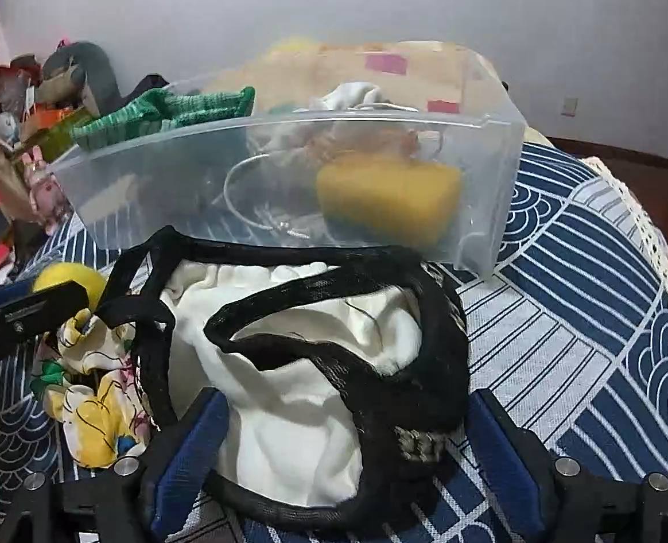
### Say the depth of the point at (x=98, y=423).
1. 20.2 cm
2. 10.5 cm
2

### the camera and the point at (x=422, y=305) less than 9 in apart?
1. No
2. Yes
2

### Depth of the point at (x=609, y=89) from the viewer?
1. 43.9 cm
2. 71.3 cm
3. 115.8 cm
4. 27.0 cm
3

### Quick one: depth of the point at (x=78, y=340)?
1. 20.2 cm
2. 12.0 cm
2

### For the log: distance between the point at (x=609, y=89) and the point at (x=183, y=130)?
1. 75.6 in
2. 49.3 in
1

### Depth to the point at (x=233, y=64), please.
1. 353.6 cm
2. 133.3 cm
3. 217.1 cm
2

